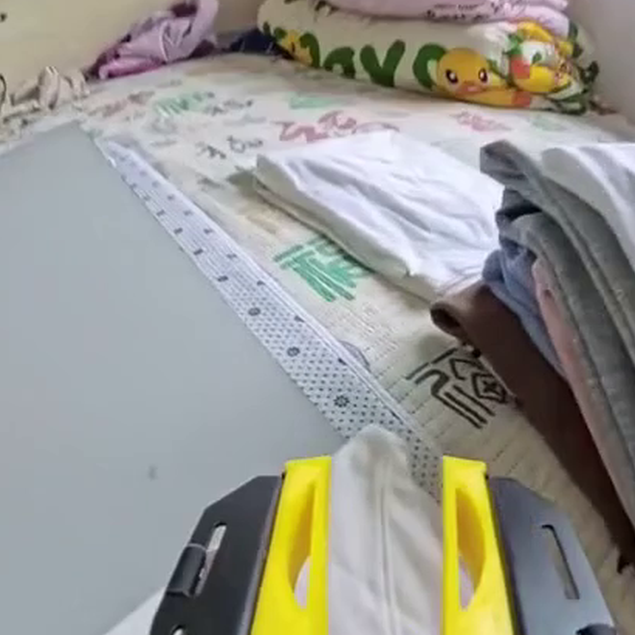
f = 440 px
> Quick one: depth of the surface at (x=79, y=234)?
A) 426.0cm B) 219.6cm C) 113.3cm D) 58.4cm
D)
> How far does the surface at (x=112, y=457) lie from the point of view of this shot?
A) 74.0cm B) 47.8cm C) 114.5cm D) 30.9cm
D)
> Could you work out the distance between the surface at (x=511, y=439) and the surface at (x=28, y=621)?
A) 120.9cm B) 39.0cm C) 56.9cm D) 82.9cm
B)
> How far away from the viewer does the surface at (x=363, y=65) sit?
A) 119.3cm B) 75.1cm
A)
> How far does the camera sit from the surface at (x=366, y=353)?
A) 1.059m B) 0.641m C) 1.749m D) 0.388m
D)
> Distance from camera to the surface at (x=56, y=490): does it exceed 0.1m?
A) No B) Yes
B)
